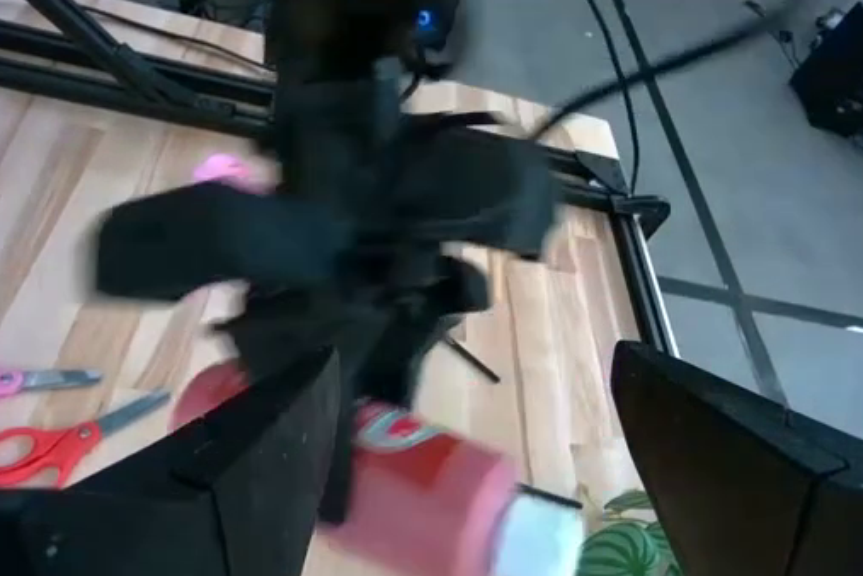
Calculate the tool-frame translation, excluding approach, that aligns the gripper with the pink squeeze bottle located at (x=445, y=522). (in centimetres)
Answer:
0.8 cm to the left and 7.6 cm down
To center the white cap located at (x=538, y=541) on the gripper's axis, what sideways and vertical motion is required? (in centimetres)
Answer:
2.1 cm to the right and 8.1 cm down
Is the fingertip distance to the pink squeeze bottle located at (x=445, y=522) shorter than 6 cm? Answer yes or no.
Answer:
no
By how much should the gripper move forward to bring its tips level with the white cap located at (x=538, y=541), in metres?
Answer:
0.037 m
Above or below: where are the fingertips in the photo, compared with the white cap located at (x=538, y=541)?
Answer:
above
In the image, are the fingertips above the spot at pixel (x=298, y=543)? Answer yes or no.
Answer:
yes
